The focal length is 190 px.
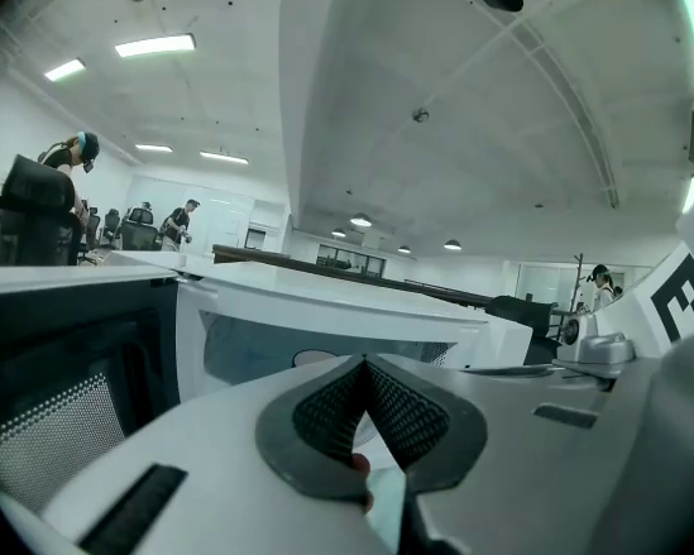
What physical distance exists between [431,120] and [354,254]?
481.8cm

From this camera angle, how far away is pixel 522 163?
2233 mm

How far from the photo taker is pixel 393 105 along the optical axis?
204.5cm

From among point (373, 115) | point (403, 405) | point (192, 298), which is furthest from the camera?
point (373, 115)

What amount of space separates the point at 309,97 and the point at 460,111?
2204 millimetres

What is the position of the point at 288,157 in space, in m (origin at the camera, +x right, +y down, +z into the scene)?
(-0.678, -1.355, 1.905)

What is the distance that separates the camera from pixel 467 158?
2.680 meters

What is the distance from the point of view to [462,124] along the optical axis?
2022 millimetres

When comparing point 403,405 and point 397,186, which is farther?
point 397,186

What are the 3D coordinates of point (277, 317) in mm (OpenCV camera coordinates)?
(-60, 35, 159)

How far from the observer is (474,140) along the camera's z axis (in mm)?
2237

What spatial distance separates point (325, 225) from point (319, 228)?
0.222 metres

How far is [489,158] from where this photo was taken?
2471 millimetres

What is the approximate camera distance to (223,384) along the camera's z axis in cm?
25.5

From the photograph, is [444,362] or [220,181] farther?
[220,181]

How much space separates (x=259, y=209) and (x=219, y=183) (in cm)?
127.2

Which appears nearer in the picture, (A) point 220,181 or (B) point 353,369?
(B) point 353,369

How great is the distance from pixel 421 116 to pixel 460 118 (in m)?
0.945

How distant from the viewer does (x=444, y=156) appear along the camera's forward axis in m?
2.802

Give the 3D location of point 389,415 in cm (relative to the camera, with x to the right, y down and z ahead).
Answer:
(2.0, 6.7, 8.1)

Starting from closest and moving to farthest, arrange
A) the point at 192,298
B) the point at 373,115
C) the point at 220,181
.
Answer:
the point at 192,298 < the point at 373,115 < the point at 220,181

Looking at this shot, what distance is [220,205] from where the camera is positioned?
412.5 cm

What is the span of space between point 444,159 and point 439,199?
56.94 inches
